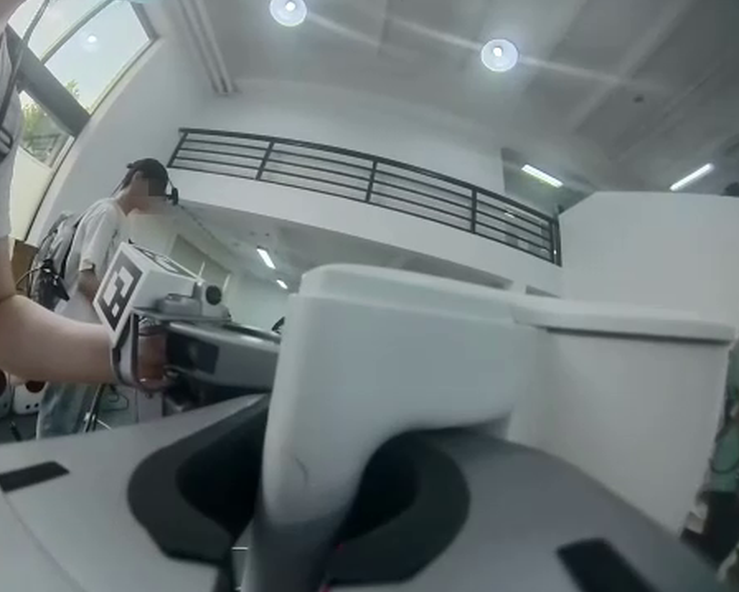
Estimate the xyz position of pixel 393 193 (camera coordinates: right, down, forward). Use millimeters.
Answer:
(323, -1249, 2959)

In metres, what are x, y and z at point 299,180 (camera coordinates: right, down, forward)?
(-0.822, -1.422, 2.774)

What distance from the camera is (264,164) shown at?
268.3 centimetres

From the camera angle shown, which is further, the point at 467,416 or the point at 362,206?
the point at 362,206

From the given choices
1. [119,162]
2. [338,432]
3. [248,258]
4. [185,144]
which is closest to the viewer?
[338,432]

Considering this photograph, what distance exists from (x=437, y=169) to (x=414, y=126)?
2.384 ft

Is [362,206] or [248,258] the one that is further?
[248,258]

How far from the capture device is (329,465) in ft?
0.222

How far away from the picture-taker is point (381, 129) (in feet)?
9.783

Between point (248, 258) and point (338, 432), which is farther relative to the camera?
point (248, 258)

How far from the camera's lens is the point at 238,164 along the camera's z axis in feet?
8.618

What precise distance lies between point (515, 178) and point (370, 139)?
8.217 ft

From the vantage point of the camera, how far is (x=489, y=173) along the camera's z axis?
3.226 m

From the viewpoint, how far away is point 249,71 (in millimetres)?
2543

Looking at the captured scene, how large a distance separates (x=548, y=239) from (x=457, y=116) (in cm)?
218.2

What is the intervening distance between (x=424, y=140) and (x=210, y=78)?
3242 millimetres

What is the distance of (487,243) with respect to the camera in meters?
2.903

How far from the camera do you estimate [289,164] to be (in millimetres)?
2742

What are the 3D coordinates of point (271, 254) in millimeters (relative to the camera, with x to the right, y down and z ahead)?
(-1670, -707, 3999)

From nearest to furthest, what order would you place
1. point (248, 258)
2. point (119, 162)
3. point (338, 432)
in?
point (338, 432)
point (119, 162)
point (248, 258)

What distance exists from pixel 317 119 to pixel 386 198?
146.4 cm

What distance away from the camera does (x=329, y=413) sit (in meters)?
0.066

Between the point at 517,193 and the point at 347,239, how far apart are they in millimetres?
2955
